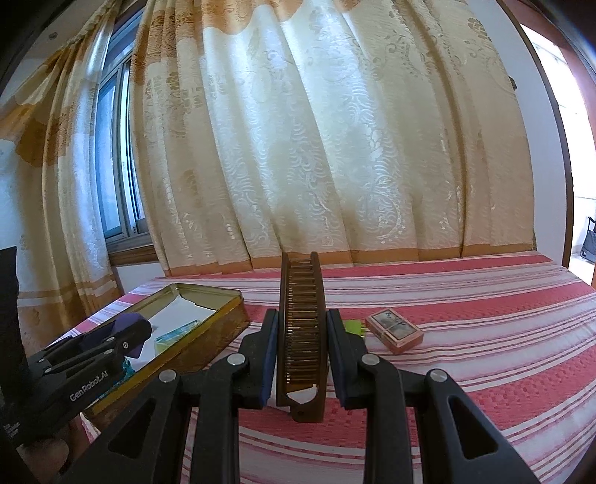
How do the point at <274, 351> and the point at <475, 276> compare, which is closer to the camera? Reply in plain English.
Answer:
In this photo, of the point at <274, 351> and the point at <475, 276>, the one closer to the camera is the point at <274, 351>.
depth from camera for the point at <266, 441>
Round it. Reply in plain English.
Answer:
Measured from the camera, the point at <266, 441> is 14cm away.
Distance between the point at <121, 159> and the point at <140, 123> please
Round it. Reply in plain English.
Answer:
From the point at <121, 159> to the point at <140, 123> it is 38cm.
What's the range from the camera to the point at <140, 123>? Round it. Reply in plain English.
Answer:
The point at <140, 123> sits 48cm from the camera.
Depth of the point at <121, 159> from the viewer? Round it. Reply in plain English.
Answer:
The point at <121, 159> lies at roughly 72cm from the camera.
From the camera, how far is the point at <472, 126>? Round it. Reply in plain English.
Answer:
Along the camera's viewing axis, the point at <472, 126> is 31cm out.
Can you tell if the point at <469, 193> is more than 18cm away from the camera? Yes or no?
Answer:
Yes.
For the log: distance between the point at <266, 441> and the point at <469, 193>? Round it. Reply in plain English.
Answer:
distance from the point at <266, 441> to the point at <469, 193> is roughly 53cm
